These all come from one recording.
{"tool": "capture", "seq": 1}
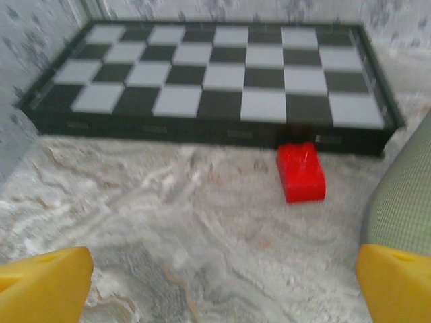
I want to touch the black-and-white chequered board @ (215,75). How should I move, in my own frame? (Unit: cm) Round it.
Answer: In the end effector's own frame, reaching the black-and-white chequered board @ (215,75) takes a move of 1 centimetre to the left, 4 centimetres up and 21 centimetres forward.
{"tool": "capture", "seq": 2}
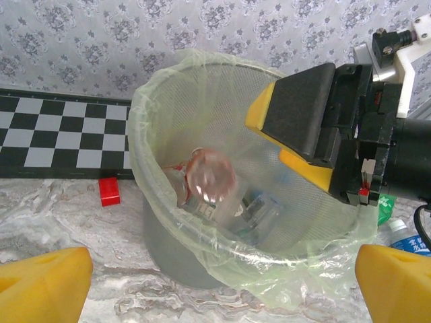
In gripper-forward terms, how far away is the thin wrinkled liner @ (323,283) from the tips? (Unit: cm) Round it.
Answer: In the pointing direction, the distance still to close between the jaws and the thin wrinkled liner @ (323,283) is 9 centimetres.
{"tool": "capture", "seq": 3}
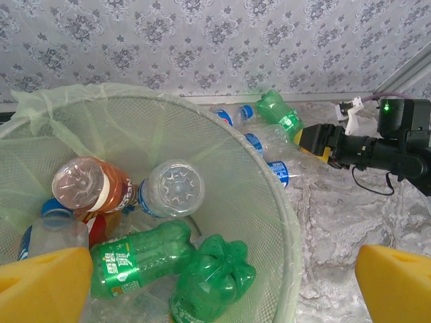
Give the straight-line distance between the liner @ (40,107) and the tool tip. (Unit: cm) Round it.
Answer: Measured from the fingertips, the liner @ (40,107) is 20 centimetres away.
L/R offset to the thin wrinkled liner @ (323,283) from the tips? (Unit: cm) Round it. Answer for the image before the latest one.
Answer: For the fingers to line up with the thin wrinkled liner @ (323,283), the hand should shift 9 centimetres to the right.
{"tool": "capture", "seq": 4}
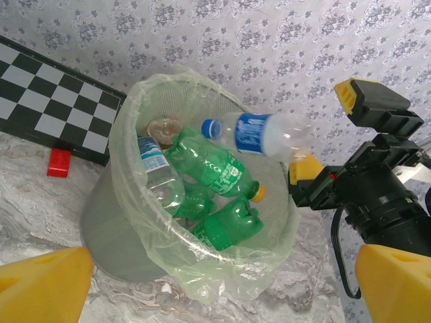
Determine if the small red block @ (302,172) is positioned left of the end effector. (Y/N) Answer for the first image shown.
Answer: N
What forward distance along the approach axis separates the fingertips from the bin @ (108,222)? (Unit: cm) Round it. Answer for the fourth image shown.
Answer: The remaining forward travel before the fingers are even with the bin @ (108,222) is 22 centimetres.
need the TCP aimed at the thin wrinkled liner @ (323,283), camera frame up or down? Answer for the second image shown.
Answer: To line up on the thin wrinkled liner @ (323,283), the camera view shows the gripper should go down.
